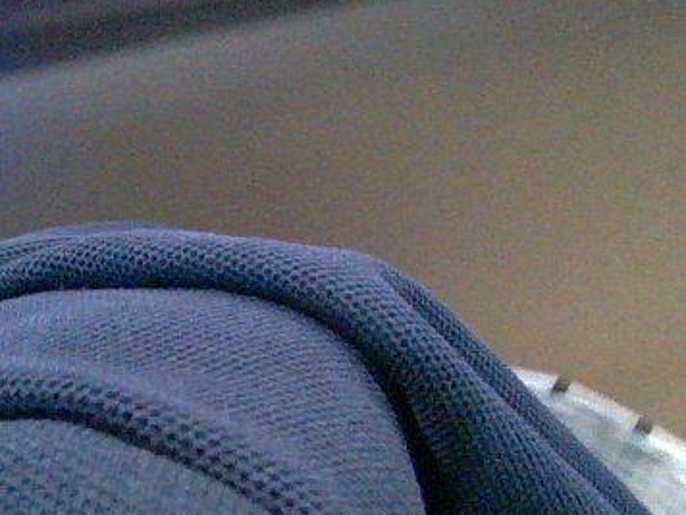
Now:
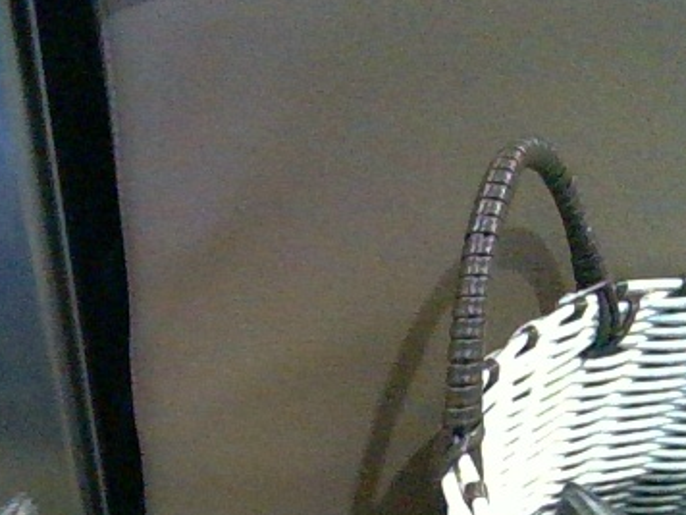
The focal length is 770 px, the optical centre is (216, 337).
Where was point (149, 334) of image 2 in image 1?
out of view
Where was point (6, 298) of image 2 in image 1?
out of view
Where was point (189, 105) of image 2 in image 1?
out of view
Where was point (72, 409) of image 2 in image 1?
out of view
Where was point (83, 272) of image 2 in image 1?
out of view
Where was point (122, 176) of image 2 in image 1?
out of view
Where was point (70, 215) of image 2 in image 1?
out of view
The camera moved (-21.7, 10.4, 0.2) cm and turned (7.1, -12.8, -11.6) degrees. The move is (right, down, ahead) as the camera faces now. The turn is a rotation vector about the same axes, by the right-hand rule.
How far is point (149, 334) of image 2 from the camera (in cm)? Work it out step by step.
Match in image 1: out of view, so can't triangulate
Estimated depth ≈ 39.2 cm
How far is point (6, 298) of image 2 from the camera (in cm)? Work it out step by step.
Match in image 1: out of view, so can't triangulate
Estimated depth ≈ 35.5 cm
